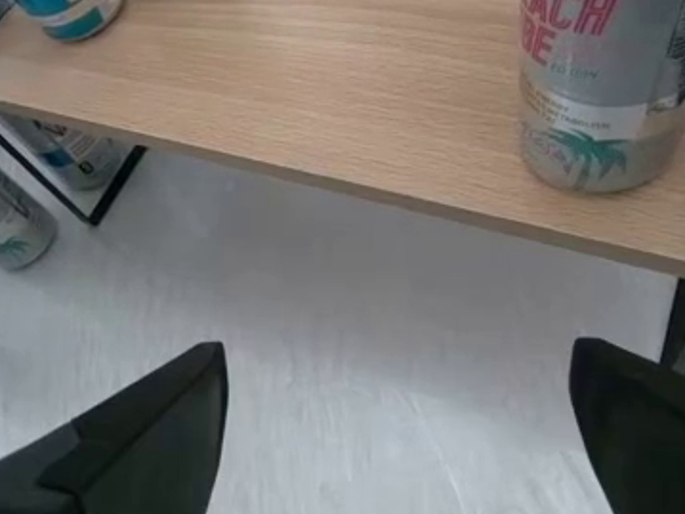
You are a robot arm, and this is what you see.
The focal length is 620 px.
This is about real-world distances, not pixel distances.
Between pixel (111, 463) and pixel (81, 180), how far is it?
0.444 metres

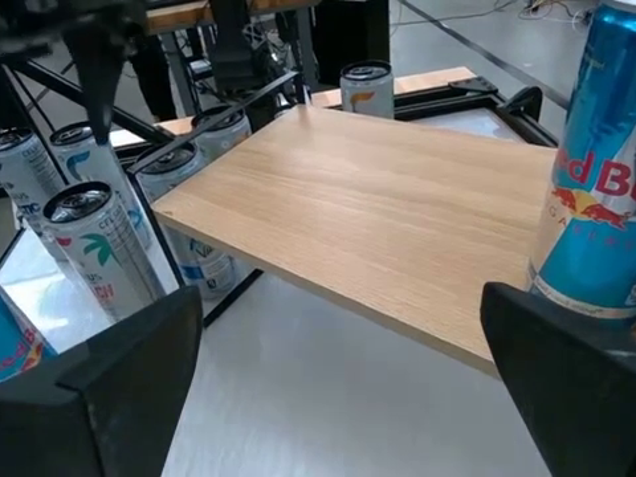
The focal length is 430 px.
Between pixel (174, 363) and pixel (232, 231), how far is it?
0.208 metres

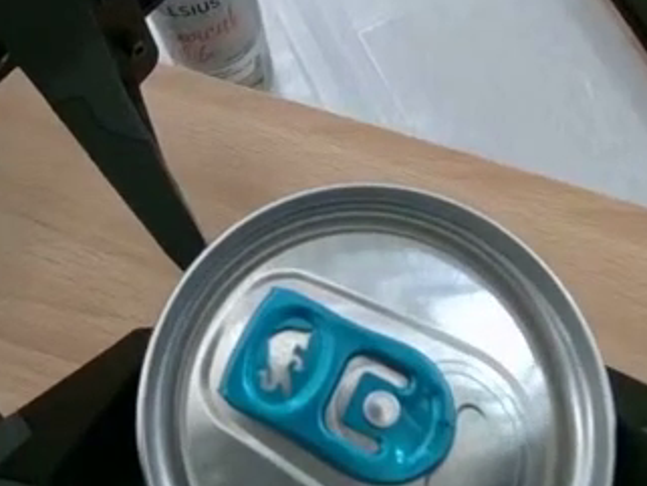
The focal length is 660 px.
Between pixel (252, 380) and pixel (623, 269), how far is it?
0.172 metres

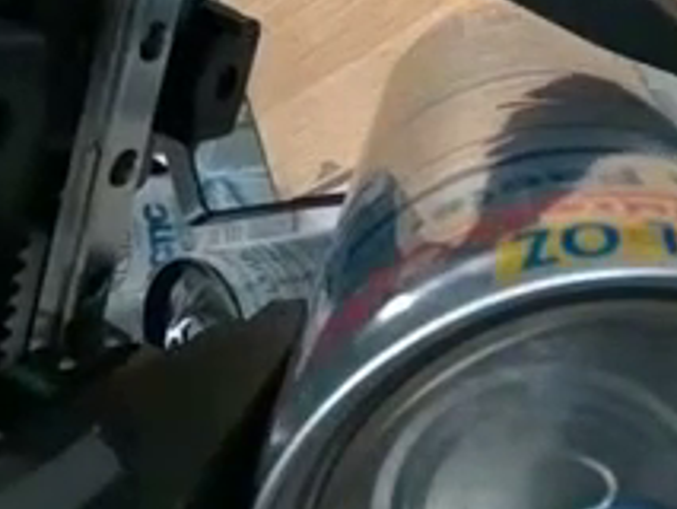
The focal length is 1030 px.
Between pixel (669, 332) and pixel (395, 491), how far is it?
0.021 metres

